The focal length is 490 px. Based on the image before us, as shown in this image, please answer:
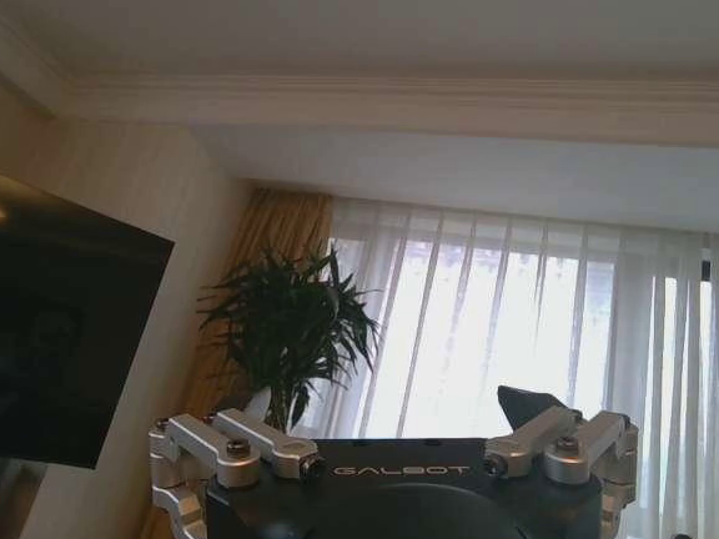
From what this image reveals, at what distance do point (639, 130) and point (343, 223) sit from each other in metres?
1.630

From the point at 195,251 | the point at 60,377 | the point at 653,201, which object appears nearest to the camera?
the point at 60,377

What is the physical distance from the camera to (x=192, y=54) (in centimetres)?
219.9

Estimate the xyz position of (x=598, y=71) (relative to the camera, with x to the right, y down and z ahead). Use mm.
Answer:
(878, -727, 1814)

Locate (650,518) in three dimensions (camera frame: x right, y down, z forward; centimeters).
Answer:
(125.8, 107.6, 207.6)

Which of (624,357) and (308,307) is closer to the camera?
(308,307)

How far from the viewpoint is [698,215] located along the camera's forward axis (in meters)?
2.170

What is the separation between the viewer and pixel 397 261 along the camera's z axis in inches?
109.47

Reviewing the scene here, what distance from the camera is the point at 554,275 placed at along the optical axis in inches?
100.51

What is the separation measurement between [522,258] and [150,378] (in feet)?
6.550

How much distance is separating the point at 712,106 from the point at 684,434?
1.398m

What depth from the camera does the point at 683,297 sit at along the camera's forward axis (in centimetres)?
237.3

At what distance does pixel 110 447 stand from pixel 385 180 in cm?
179.7

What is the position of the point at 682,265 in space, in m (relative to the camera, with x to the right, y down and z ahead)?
(1.605, -0.021, 2.430)

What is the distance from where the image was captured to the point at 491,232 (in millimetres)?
2717

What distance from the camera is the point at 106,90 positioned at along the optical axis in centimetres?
250.2

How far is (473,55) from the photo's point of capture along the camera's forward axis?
186.7 centimetres

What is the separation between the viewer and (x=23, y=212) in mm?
1786

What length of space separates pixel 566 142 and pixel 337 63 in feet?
3.193

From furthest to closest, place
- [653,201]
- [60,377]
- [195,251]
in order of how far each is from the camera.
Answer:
[195,251]
[653,201]
[60,377]

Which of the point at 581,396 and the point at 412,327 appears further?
the point at 412,327

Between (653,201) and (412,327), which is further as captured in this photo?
(412,327)

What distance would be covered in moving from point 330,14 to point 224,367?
176.6cm
